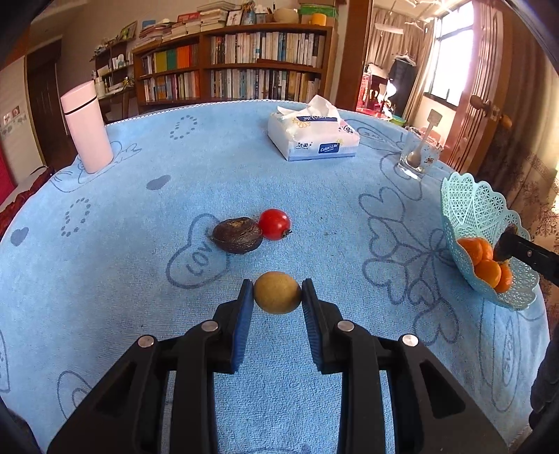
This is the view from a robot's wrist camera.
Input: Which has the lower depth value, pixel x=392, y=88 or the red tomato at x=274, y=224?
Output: The red tomato at x=274, y=224.
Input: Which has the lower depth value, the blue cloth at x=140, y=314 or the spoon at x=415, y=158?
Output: The blue cloth.
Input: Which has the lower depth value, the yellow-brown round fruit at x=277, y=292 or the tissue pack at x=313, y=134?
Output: The yellow-brown round fruit.
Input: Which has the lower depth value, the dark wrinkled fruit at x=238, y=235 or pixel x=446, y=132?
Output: The dark wrinkled fruit at x=238, y=235.
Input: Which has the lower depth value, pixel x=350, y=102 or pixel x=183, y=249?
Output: Pixel x=183, y=249.
